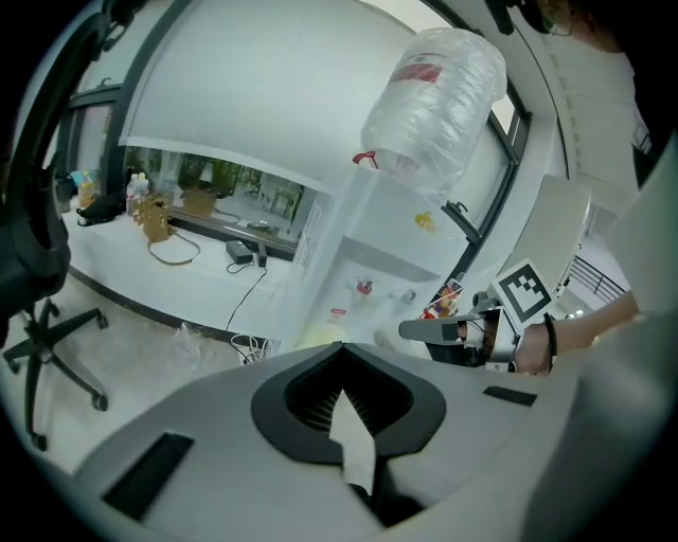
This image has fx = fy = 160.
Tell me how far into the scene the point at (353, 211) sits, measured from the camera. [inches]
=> 8.2 in
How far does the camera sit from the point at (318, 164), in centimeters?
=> 70.0 cm
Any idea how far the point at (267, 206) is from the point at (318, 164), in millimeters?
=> 375 mm
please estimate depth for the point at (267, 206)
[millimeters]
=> 840 mm
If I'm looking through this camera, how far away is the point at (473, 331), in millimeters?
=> 147 mm
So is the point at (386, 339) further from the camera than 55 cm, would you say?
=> no
